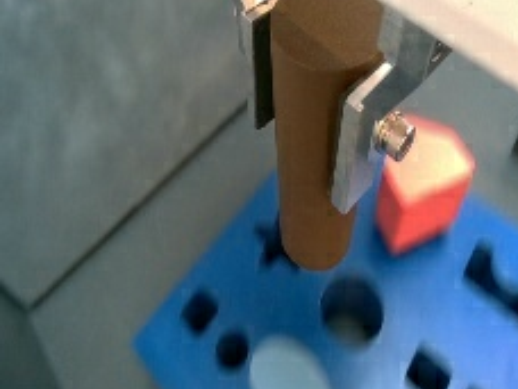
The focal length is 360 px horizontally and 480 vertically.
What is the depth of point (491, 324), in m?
0.231
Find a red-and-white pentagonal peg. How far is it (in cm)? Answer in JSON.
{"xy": [425, 187], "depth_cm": 22.2}
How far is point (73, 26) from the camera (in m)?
0.325
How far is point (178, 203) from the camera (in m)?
0.360
